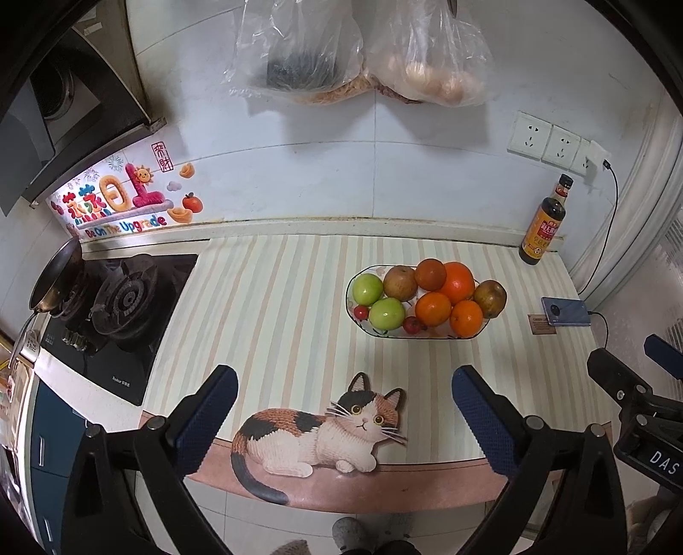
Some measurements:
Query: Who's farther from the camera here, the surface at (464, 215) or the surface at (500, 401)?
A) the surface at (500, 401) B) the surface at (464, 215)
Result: B
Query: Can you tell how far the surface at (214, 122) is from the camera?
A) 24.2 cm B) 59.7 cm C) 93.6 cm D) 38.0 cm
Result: D
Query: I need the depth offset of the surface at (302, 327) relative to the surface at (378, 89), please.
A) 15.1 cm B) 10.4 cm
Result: A
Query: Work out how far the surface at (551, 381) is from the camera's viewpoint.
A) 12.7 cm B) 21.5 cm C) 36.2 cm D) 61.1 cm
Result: C
